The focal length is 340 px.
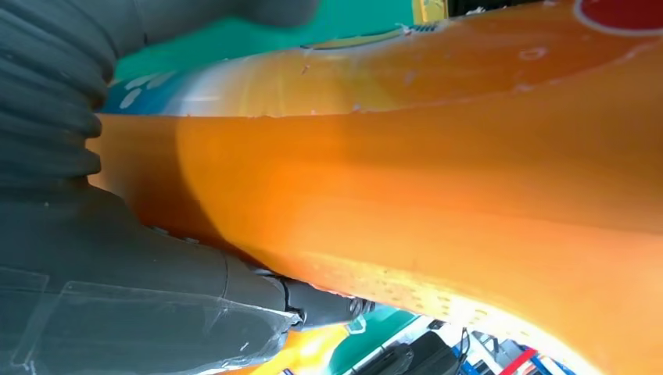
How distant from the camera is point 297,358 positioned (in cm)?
41.5

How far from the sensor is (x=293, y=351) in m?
0.411
